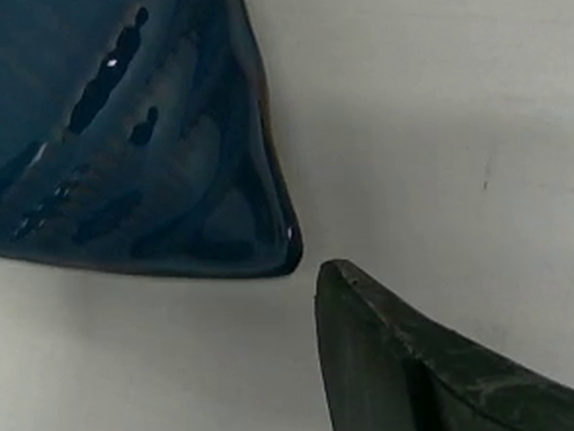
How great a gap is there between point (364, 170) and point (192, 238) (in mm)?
43

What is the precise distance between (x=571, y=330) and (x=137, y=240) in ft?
0.308

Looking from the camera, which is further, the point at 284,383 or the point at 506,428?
the point at 284,383

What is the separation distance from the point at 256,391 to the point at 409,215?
0.185ft

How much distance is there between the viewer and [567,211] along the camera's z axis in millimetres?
169

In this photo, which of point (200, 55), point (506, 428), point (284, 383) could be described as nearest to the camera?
point (506, 428)

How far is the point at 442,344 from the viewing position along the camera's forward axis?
0.102 metres

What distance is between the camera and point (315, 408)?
0.186 metres

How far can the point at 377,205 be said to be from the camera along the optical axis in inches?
7.10

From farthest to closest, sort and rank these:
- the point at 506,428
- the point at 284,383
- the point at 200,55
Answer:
the point at 284,383 > the point at 200,55 > the point at 506,428

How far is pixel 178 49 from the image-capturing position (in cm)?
16.8

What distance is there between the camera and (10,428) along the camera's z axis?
0.694 feet

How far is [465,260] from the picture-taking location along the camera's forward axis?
0.175 metres

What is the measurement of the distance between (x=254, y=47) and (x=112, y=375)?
3.72 inches

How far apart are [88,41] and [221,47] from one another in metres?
0.034

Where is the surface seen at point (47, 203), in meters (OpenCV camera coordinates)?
(-0.057, -0.003, 0.178)

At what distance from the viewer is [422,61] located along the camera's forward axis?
17.6cm

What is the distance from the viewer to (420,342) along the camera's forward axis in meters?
0.102

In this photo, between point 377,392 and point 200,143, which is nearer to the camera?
point 377,392

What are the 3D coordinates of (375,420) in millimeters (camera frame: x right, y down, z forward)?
(12, 27, 107)

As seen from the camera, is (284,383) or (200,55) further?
(284,383)

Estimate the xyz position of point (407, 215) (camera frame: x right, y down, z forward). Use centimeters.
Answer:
(2.6, 0.0, 17.8)

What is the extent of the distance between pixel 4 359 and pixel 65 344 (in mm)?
21
